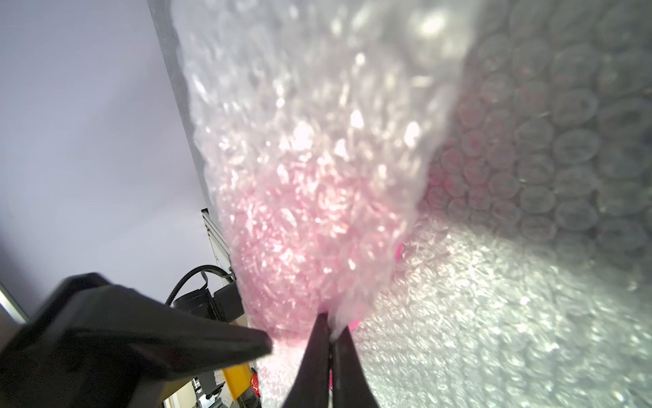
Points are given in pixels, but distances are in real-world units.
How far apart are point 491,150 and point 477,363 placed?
0.100m

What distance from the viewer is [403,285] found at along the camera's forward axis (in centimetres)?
13.0

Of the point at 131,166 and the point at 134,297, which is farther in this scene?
the point at 131,166

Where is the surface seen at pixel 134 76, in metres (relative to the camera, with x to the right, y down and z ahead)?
(-0.401, -0.236, 0.475)

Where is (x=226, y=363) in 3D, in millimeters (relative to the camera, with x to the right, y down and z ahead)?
(-48, 74, 109)

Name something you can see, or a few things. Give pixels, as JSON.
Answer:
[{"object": "bubble wrap", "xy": [318, 176]}]

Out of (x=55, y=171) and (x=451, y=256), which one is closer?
(x=451, y=256)

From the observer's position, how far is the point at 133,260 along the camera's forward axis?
1.893 feet

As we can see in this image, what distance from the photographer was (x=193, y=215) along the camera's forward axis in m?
0.627

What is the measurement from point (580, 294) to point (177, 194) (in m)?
0.695

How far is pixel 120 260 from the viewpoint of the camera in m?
0.560

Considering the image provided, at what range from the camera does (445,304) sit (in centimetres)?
11.7

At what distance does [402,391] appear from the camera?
6.70 inches

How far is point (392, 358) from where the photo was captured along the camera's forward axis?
16.4 cm

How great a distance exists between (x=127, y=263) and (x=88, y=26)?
47.4cm

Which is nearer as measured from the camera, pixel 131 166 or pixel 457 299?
pixel 457 299

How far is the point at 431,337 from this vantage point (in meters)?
0.130
